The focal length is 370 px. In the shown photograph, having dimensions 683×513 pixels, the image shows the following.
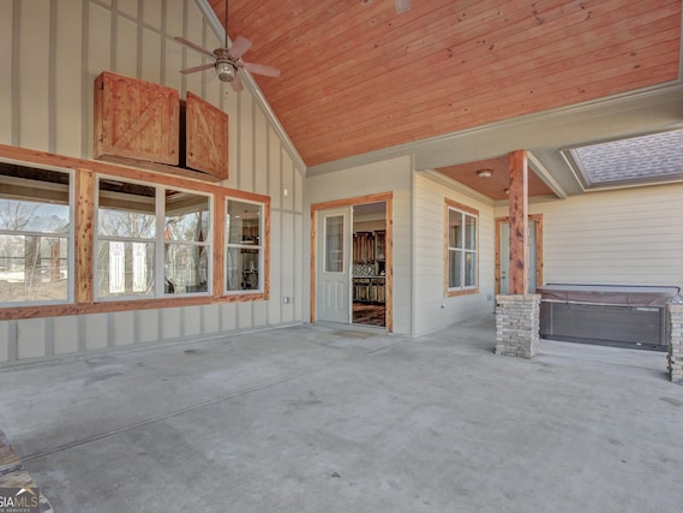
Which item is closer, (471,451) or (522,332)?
(471,451)

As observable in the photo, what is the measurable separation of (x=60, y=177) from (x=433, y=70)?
4.90 m

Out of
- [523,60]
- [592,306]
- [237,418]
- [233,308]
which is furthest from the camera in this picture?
[233,308]

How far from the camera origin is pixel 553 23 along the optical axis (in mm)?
3826

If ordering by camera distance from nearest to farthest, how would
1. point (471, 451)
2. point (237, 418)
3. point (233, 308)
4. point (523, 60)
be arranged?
point (471, 451)
point (237, 418)
point (523, 60)
point (233, 308)

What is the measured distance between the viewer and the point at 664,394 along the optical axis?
335 centimetres

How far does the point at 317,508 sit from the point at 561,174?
6.57m

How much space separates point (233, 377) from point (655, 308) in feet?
18.1

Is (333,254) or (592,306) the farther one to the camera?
(333,254)

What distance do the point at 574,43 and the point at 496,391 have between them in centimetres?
370

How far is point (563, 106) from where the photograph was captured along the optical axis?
177 inches

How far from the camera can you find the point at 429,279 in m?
6.39

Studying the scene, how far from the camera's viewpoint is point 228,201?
629cm

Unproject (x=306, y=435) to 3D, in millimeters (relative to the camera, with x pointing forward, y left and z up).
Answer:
(2574, 240, -1245)

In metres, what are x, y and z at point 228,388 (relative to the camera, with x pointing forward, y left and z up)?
(3.57, 1.08, -1.27)

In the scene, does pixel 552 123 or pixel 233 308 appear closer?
pixel 552 123

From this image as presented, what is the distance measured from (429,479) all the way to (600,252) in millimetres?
7547

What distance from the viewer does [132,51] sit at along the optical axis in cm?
518

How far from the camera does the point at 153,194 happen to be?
546 centimetres

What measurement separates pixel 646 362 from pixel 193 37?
778cm

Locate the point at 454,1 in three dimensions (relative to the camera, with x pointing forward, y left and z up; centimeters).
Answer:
(407, -125, 282)

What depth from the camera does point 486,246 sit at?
344 inches

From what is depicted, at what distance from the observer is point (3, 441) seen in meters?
1.44
